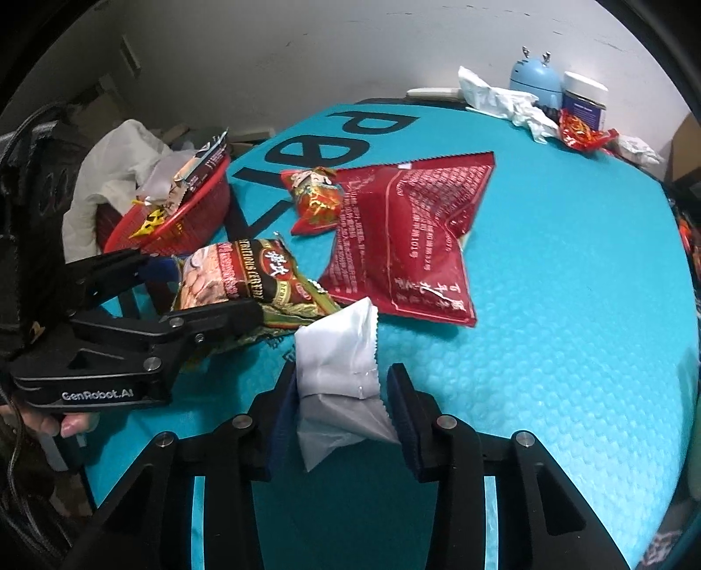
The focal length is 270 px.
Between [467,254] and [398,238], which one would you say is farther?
[467,254]

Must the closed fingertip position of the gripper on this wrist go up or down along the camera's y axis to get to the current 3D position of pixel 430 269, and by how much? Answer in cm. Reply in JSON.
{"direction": "up", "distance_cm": 5.1}

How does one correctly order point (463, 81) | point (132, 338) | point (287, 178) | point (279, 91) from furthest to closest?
point (279, 91), point (463, 81), point (287, 178), point (132, 338)

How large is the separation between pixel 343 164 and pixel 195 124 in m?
1.423

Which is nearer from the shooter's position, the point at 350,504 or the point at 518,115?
the point at 350,504

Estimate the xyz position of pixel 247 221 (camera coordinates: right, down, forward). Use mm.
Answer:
(-97, -78, 248)

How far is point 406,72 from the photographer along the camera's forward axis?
0.373 m

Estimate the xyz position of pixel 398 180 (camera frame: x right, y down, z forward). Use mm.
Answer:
(25, -54, 113)

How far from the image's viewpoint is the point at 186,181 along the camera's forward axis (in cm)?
17.7

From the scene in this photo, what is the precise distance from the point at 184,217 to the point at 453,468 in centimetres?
24.1

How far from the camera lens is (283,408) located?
8.6cm

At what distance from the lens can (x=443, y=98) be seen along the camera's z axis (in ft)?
1.077

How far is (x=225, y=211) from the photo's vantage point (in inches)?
9.81

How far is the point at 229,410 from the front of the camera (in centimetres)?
13.7

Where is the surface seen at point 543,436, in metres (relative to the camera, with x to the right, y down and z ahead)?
(0.091, 0.062, 0.087)

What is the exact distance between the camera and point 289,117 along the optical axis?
68.1cm

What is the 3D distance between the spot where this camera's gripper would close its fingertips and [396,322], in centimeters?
3.9

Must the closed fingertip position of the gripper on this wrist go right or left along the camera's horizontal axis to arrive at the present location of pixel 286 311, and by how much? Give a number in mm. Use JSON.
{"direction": "left", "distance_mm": 31}

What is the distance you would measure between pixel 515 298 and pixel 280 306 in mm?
129

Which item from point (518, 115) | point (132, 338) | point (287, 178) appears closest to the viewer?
point (132, 338)

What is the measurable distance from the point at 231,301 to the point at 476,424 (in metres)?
0.130

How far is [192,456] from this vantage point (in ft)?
0.198

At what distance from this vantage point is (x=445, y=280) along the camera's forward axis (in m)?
0.119

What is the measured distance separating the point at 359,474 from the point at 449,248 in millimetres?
113

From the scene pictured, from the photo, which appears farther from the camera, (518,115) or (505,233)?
(518,115)

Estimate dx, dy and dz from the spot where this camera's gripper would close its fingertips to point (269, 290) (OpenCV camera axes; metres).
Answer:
(-0.039, -0.042, 0.004)

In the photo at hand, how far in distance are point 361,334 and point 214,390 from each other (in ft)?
0.337
